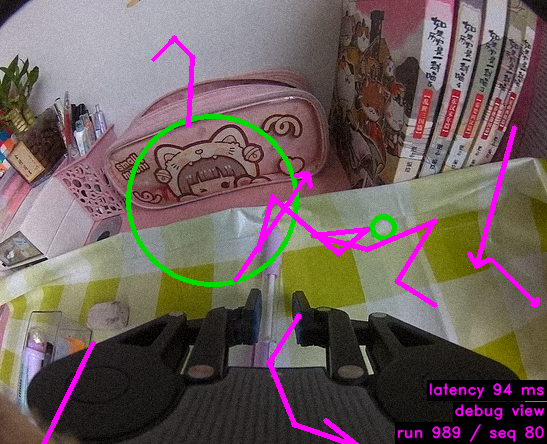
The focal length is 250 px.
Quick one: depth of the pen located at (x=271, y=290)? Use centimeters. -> Roughly 17.6 centimeters.
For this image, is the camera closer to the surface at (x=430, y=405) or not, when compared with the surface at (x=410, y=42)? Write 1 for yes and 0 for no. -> 1
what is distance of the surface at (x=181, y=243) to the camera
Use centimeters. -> Roughly 22.3 centimeters.
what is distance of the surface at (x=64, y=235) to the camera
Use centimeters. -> Roughly 23.6 centimeters.
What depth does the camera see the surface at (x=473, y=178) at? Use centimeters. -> Roughly 12.9 centimeters.
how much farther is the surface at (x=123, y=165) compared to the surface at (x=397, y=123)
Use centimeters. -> Roughly 8.0 centimeters.
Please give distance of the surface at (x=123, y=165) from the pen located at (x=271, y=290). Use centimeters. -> Roughly 18.3 centimeters.
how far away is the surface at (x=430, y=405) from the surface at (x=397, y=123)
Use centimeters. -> Roughly 14.4 centimeters.
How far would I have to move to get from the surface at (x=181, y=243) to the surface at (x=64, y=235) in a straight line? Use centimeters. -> Roughly 17.7 centimeters.
